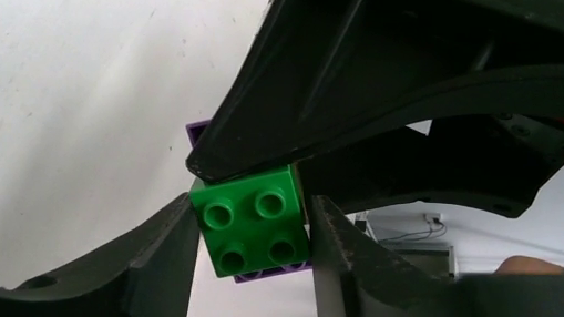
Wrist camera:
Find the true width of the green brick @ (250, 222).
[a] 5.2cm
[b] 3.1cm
b
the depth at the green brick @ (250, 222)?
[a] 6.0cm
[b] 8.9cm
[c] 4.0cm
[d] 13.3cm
d
